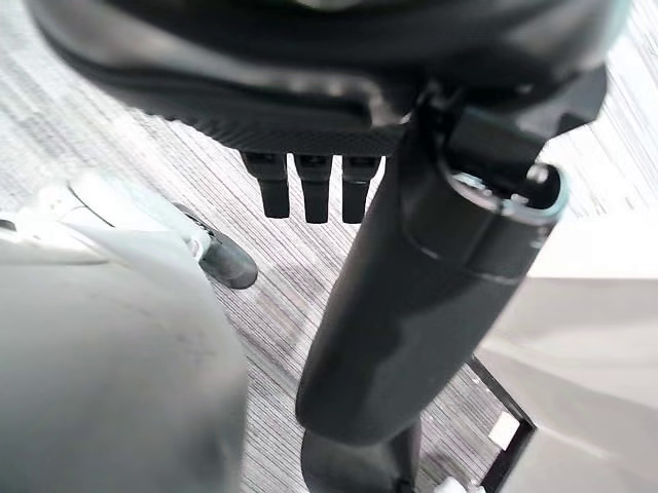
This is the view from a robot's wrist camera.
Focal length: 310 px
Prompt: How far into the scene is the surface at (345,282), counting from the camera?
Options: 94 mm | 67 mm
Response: 67 mm

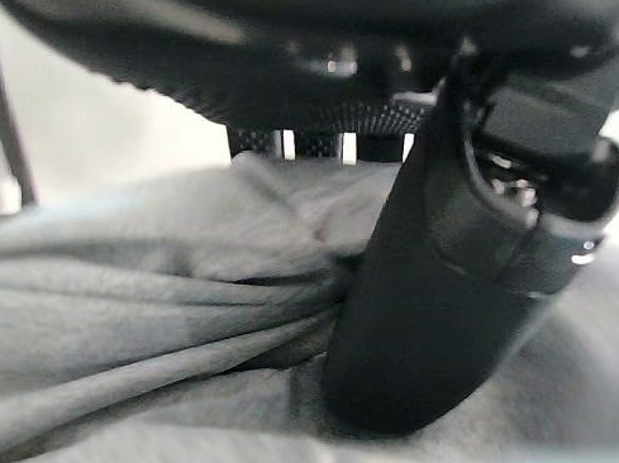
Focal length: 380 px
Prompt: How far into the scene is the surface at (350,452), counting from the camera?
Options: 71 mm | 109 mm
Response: 71 mm

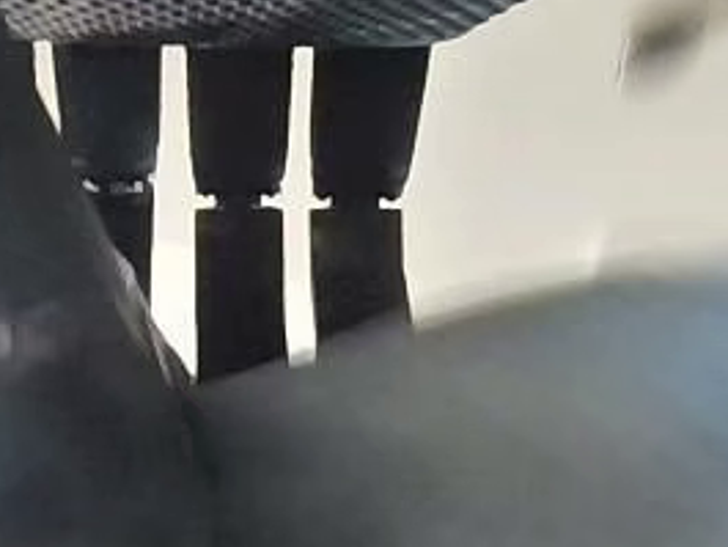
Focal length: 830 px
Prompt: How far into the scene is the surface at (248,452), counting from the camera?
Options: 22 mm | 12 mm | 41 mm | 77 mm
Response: 77 mm

